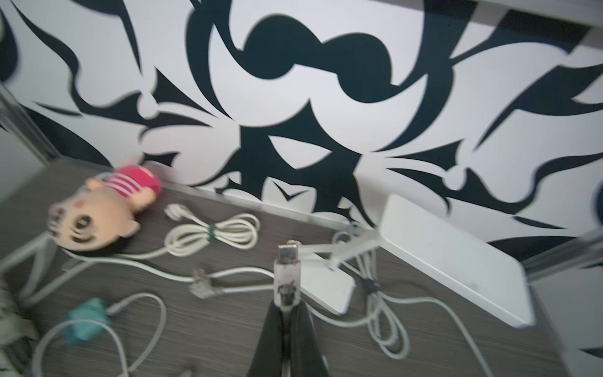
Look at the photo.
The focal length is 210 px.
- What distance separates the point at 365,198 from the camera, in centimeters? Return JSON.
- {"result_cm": 45.4}
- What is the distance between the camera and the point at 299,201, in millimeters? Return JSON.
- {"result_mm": 494}
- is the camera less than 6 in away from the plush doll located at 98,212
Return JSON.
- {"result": false}
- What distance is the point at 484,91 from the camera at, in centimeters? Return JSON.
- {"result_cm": 28.5}
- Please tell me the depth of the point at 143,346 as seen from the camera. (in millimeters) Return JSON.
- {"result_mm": 316}
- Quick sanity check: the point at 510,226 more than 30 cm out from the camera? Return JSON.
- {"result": true}
